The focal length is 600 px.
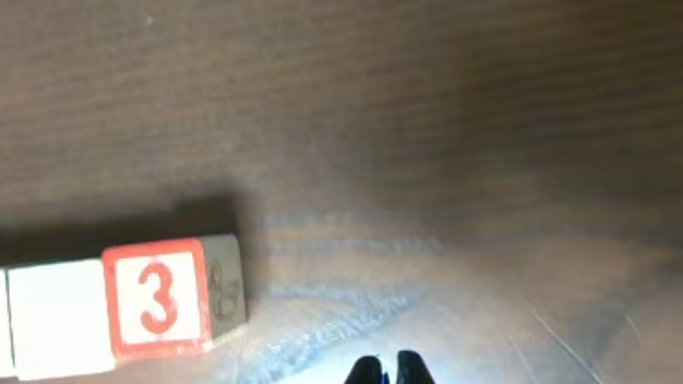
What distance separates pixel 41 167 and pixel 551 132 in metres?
0.167

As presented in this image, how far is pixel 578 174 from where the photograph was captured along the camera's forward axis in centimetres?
17.7

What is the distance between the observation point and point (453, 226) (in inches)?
7.21

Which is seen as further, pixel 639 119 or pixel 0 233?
pixel 0 233

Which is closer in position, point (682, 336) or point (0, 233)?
point (682, 336)

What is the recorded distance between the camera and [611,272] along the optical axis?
17.4 centimetres

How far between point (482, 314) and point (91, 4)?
165mm

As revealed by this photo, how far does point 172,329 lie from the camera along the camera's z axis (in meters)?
0.165

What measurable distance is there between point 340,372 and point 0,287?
10.1cm

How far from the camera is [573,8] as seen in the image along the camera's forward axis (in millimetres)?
179

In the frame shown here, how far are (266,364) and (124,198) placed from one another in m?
0.072

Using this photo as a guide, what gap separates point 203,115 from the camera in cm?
19.8

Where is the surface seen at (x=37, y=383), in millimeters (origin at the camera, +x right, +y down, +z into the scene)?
(-100, 63, 205)

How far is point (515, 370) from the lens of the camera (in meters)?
0.178

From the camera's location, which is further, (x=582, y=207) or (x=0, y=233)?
(x=0, y=233)

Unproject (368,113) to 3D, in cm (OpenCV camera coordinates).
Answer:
(0.9, -2.5, 18.9)

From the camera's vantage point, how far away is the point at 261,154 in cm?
19.4

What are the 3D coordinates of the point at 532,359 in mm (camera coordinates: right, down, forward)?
(58, 50, 178)

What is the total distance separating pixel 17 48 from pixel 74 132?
0.036 m

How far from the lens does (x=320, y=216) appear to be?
0.190 meters

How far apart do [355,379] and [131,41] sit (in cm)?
16.0
